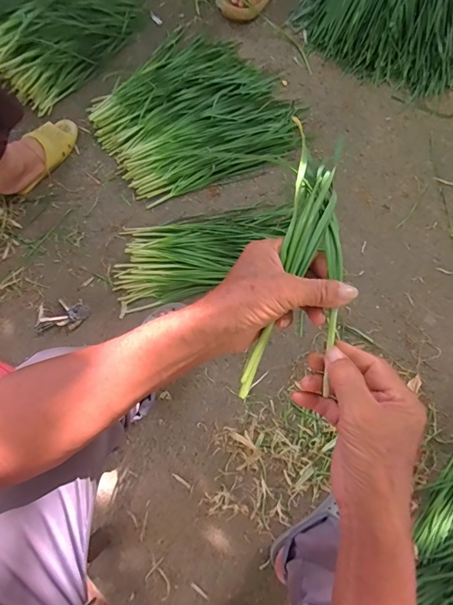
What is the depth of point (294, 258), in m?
0.35
